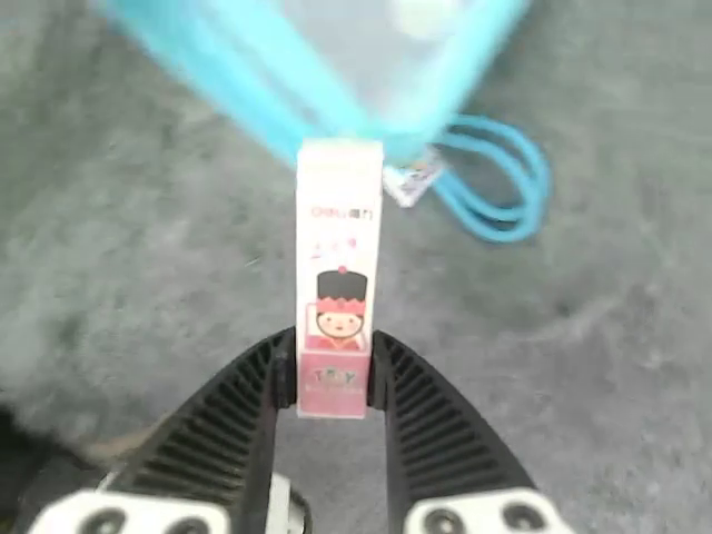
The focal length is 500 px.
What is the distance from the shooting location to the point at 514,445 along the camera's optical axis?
0.260 m

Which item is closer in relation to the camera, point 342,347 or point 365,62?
point 342,347

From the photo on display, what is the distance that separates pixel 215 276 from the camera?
0.227 meters

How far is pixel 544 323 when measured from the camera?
0.814ft

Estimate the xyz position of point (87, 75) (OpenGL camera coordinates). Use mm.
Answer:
(-115, 79, -206)

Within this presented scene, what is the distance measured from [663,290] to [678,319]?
0.018 meters

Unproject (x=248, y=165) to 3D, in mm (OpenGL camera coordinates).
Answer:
(-52, 45, -220)

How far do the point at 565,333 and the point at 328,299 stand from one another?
0.576 feet

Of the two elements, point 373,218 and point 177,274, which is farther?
point 177,274

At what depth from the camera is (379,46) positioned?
0.216 m

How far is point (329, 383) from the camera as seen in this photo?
0.403 feet

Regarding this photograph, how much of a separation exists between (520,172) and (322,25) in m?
0.109

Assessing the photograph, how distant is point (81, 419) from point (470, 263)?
196 millimetres

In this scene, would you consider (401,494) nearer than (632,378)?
Yes

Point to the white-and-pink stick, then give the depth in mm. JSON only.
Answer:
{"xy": [336, 256], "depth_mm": 110}

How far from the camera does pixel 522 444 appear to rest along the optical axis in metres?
0.260

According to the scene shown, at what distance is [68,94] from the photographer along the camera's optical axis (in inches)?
8.15

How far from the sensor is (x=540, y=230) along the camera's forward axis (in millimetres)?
239
